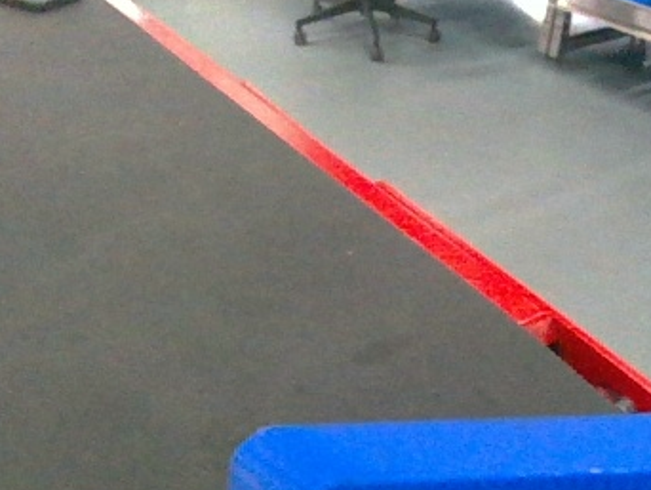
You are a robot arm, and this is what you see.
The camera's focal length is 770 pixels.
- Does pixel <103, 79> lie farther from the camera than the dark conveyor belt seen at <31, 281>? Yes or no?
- Yes.
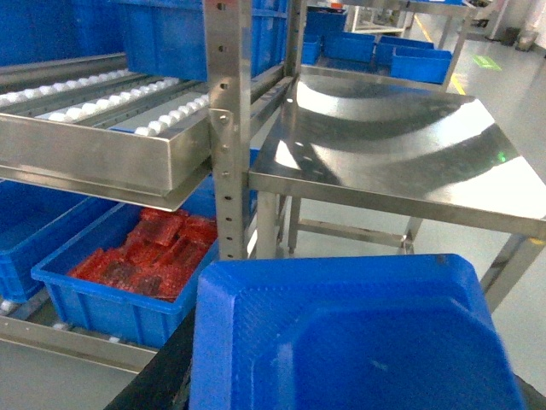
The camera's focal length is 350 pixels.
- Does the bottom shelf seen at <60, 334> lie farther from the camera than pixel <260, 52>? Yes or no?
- No.
